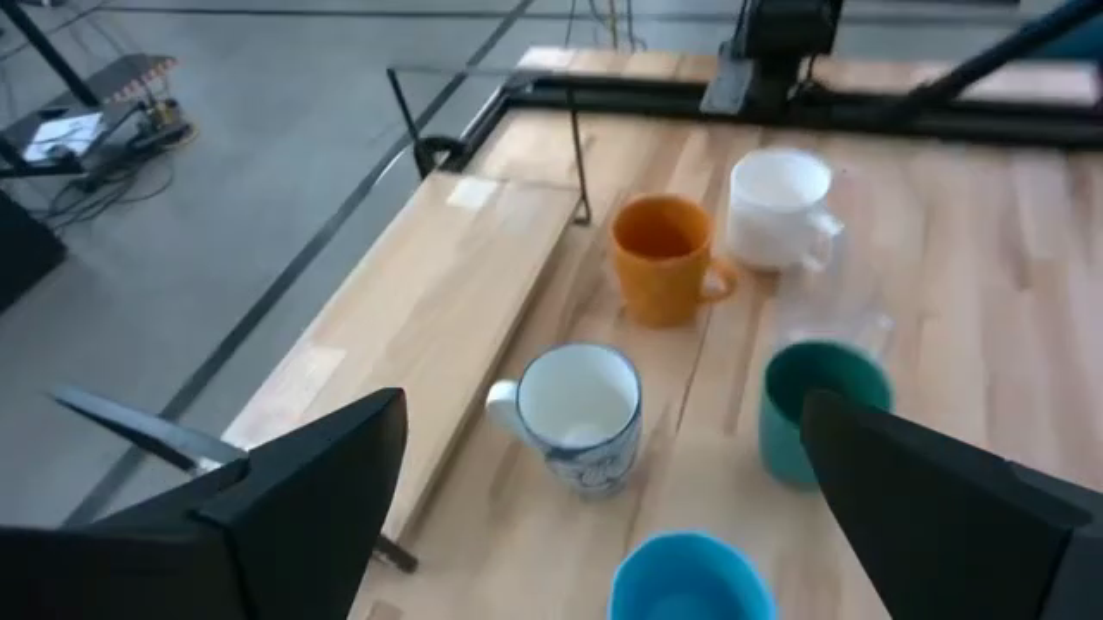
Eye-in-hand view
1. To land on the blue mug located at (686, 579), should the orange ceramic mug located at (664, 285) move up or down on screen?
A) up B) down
B
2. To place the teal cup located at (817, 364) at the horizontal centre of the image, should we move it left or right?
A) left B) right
A
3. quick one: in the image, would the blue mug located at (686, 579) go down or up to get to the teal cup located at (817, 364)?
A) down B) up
B
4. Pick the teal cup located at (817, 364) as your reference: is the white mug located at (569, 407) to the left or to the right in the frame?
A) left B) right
A
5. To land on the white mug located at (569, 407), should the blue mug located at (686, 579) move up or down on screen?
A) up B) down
A
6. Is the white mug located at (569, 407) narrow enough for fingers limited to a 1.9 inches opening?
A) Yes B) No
B
